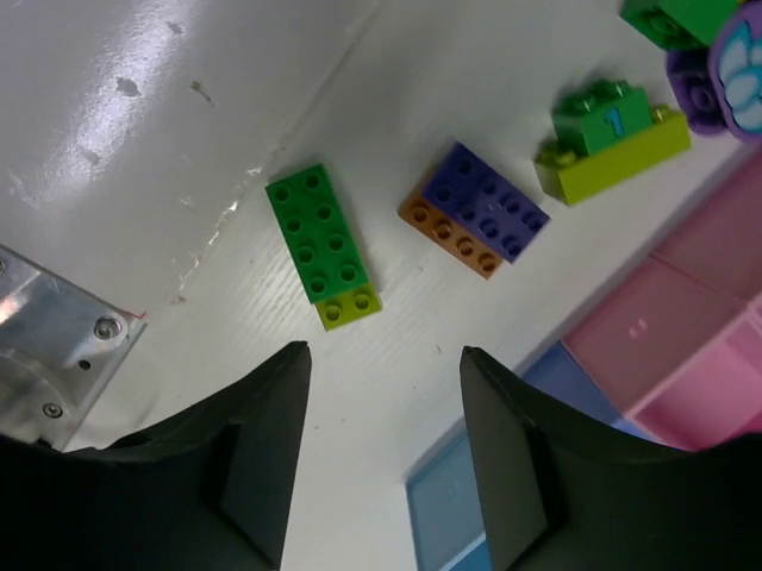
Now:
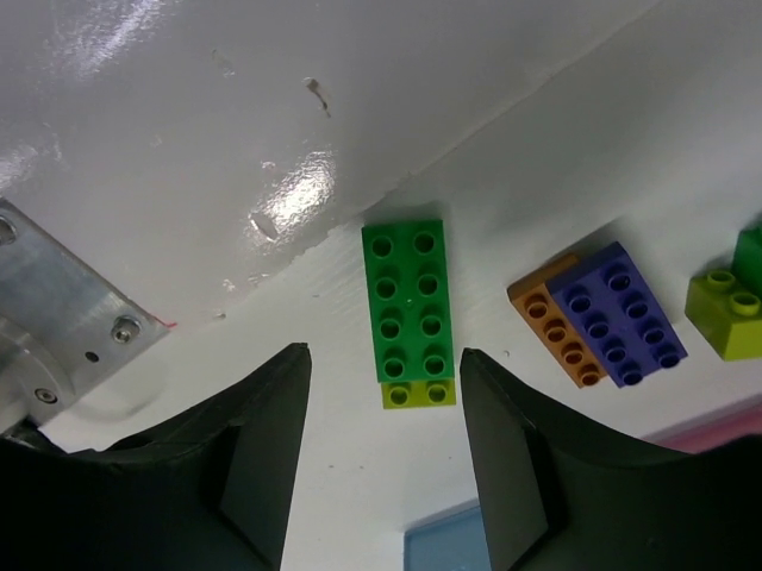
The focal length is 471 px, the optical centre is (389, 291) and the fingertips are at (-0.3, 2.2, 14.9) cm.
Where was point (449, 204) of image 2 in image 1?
[327, 152]
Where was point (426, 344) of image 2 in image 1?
[338, 260]
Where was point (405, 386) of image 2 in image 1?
[336, 304]
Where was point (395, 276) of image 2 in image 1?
[298, 213]
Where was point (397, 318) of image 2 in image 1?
[308, 245]
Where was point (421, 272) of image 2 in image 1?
[316, 204]
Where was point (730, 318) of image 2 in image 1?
[556, 170]
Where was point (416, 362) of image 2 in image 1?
[334, 276]
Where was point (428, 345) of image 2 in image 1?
[339, 260]
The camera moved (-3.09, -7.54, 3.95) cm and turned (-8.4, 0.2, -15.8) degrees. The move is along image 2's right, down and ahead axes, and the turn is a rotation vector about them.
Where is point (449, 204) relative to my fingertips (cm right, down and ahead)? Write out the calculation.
In image 1: (327, 152)
Lens distortion: small
With the camera's turn undone = (327, 152) rotated by (8.4, -0.2, 15.8) degrees = (374, 61)
Disparity in y = 61 - 204 = -143 px
Pixels from centre = 61 - 291 = -230 px
Depth = (focal length * move down - pixels from centre * move ahead) / disparity = (471 * (-7.54) - (-230) * 3.95) / (-143) = (-3551.34 - (-908.5)) / (-143) = -2642.84 / (-143) = 18.5 cm
Right of the camera = (x - centre x) * depth / focal length = (449 - 389) * 18.5 / 471 = 2.4 cm
Down from the camera = (y - centre y) * depth / focal length = (204 - 291) * 18.5 / 471 = -3.4 cm
From the fingertips = (right, down, depth) - fingertips = (2.4, -3.4, 18.5) - (-0.3, 2.2, 14.9) = (2.7, -5.6, 3.6) cm
Would the fingertips close on that exact spot? no
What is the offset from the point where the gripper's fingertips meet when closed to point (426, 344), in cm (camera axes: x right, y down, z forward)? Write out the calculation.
In image 1: (338, 260)
Lens distortion: small
With the camera's turn undone = (338, 260) rotated by (8.4, -0.2, 15.8) degrees = (355, 177)
Disparity in y = 177 - 344 = -167 px
Pixels from centre = 177 - 291 = -114 px
Depth = (focal length * move down - pixels from centre * move ahead) / disparity = (471 * (-7.54) - (-114) * 3.95) / (-167) = (-3551.34 - (-450.3)) / (-167) = -3101.04 / (-167) = 18.6 cm
Right of the camera = (x - centre x) * depth / focal length = (426 - 389) * 18.6 / 471 = 1.5 cm
Down from the camera = (y - centre y) * depth / focal length = (344 - 291) * 18.6 / 471 = 2.1 cm
From the fingertips = (right, down, depth) - fingertips = (1.5, 2.1, 18.6) - (-0.3, 2.2, 14.9) = (1.8, -0.1, 3.7) cm
Would the fingertips close on that exact spot? no
